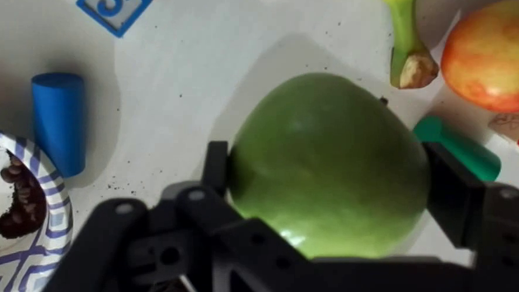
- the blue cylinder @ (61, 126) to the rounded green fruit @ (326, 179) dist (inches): 7
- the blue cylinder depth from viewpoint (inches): 10
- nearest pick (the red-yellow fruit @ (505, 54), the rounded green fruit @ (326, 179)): rounded green fruit
